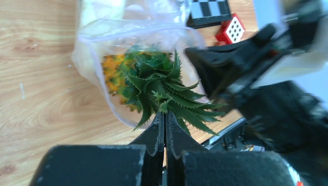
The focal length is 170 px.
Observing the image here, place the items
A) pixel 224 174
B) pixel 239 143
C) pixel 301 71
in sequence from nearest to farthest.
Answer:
pixel 224 174 < pixel 301 71 < pixel 239 143

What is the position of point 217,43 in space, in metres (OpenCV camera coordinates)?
(0.139, -0.141, 0.461)

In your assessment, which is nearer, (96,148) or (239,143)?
(96,148)

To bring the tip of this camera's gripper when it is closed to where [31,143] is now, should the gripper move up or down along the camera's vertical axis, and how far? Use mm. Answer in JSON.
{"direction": "down", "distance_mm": 51}

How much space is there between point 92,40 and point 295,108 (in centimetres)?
21.6

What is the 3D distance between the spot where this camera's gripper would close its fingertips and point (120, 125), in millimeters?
181

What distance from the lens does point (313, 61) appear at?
92 mm

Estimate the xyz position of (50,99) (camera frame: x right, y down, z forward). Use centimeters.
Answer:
(-17.4, 0.7, 24.8)

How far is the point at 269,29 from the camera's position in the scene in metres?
0.134

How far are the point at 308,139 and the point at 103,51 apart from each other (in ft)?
0.728

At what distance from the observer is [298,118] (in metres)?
0.132

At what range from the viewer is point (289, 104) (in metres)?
0.135

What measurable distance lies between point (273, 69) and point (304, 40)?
30 mm

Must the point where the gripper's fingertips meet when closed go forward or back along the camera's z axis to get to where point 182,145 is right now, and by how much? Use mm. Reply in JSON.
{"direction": "back", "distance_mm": 72}

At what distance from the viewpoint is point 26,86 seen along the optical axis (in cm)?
23.3

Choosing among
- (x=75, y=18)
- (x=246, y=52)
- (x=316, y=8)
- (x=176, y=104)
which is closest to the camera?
(x=316, y=8)

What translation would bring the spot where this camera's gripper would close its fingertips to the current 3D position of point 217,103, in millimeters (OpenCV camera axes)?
(52, -9, 19)

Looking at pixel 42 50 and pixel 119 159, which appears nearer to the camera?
pixel 119 159

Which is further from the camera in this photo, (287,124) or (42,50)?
(42,50)

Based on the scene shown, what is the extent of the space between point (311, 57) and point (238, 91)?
0.161 feet

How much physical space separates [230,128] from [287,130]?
1.209 ft

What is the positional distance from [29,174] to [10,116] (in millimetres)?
84

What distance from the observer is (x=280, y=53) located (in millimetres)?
123

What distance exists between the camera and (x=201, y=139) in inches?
16.47

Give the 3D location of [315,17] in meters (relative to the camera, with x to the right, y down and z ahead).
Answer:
(0.072, -0.037, 0.080)

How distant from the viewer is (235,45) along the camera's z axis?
0.172m

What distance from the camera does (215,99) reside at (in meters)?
0.179
